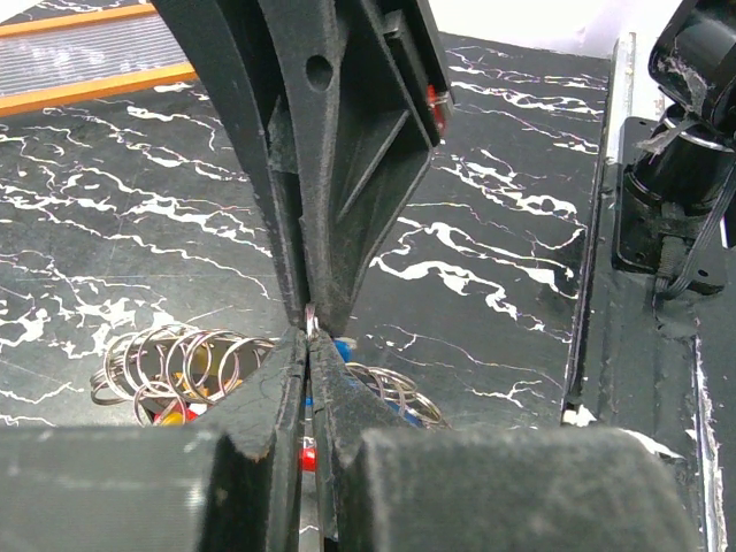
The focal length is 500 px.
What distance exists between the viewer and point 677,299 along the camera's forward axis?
35.3cm

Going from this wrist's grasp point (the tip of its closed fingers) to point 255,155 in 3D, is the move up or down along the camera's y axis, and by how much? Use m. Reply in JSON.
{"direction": "up", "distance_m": 0.057}

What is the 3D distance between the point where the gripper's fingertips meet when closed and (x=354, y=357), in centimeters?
15.8

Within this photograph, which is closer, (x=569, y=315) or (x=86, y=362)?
(x=86, y=362)

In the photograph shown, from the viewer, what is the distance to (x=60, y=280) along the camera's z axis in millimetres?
321

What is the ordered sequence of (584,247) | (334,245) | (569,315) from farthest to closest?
(584,247) > (569,315) > (334,245)

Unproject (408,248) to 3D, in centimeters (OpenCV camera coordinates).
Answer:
(2.8, -1.9, 36.5)

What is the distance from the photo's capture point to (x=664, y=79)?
0.36m

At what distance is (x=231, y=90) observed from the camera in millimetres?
146

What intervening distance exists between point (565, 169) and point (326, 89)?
35.5 cm

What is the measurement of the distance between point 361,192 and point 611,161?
0.36 metres

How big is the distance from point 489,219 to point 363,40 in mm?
262

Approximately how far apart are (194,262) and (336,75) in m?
0.24

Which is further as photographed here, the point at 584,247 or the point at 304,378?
the point at 584,247

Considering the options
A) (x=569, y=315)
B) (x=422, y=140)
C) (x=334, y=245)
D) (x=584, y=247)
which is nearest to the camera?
(x=334, y=245)

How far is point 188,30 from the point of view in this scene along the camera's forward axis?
14.1 centimetres

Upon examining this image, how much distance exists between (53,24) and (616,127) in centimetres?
60.9

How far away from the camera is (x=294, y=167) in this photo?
151 mm

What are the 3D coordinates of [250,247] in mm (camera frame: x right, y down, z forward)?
(-86, -20, 355)

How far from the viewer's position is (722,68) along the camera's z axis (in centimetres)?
31.8

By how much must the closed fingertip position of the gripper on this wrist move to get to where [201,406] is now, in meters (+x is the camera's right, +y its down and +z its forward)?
(-0.076, 0.055, 0.125)

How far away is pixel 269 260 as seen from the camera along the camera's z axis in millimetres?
348

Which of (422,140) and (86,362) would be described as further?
(86,362)

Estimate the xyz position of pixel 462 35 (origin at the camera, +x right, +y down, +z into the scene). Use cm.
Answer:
(11.0, -28.5, 60.3)

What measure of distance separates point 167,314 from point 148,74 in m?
0.28

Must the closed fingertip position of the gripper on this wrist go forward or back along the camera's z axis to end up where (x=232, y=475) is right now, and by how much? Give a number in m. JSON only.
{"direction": "back", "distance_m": 0.108}

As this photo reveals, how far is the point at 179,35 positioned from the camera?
143mm
